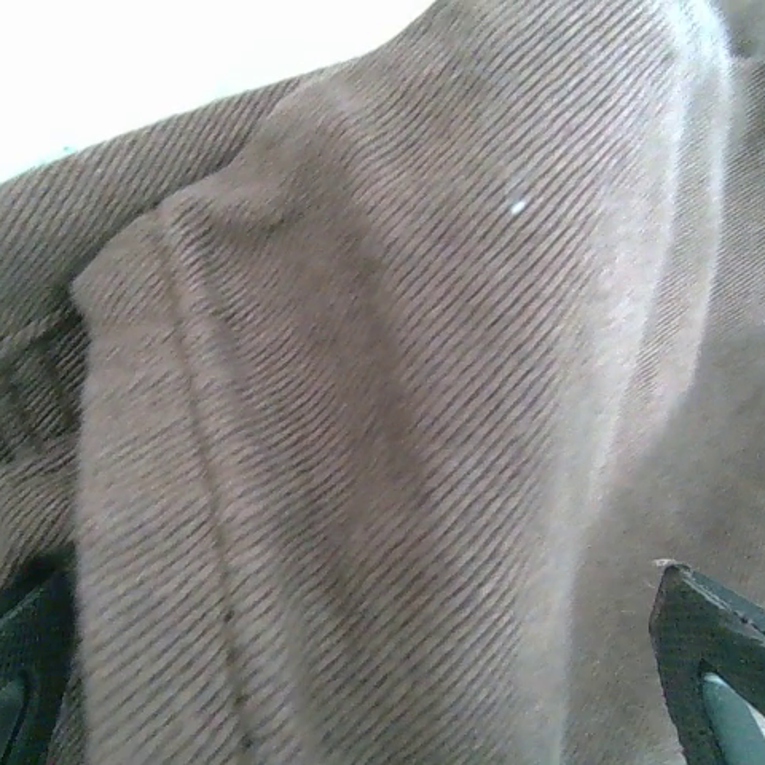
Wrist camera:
In its own frame, the gripper should go toward the brown cloth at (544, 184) by 2.1 cm to the right and 6.1 cm up.
The forward distance from the fingertips along the tool axis to the brown cloth is 0.8 cm.
